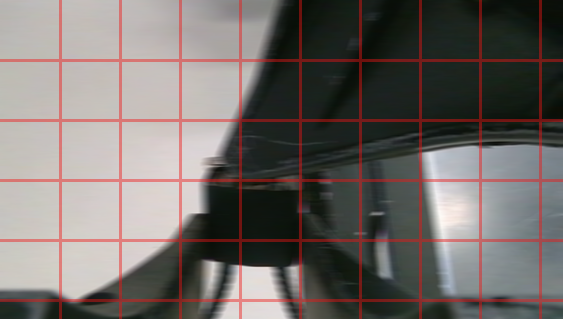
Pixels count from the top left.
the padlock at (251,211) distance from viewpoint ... 130 mm
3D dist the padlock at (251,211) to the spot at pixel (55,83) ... 266 mm
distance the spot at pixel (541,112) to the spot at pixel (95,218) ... 310 mm
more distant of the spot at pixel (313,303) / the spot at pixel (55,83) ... the spot at pixel (55,83)
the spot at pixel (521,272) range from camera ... 450 mm
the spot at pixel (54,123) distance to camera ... 310 mm
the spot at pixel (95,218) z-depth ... 309 mm
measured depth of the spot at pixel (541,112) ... 79 mm
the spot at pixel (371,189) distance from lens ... 400 mm
